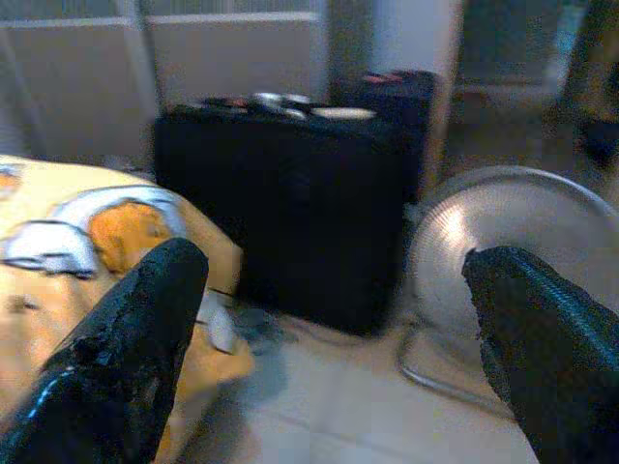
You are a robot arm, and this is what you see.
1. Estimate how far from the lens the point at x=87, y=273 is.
20.2 inches
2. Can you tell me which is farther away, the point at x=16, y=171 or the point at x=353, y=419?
the point at x=353, y=419
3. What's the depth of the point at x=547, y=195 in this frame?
31.5 inches
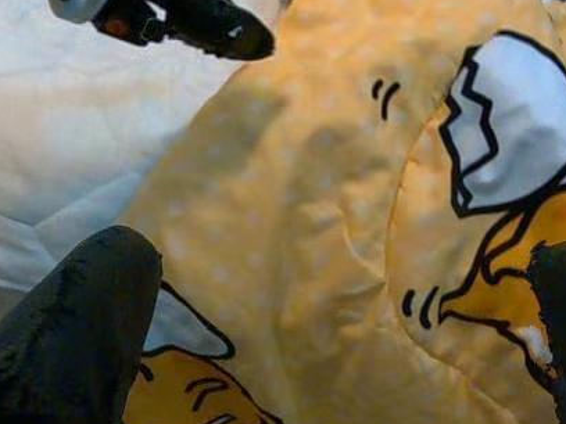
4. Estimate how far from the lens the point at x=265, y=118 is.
14.3 inches
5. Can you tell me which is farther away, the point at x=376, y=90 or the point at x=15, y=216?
the point at x=15, y=216
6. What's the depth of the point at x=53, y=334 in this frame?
2.7 inches
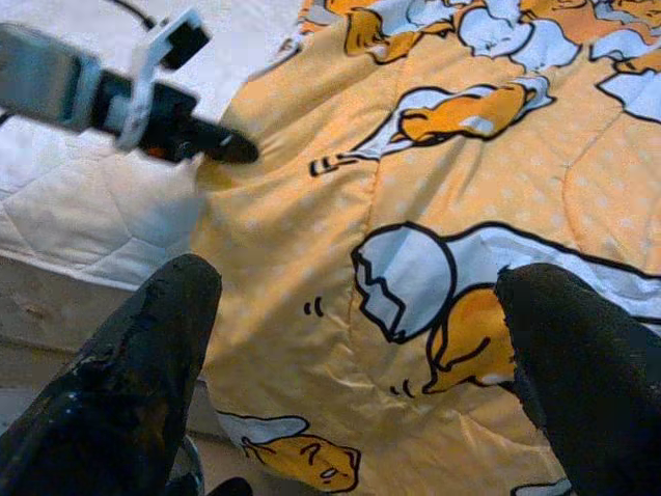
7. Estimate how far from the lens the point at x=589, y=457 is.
2.8 inches
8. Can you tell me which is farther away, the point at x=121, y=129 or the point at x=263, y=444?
the point at x=263, y=444
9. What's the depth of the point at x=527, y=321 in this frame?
3.5 inches
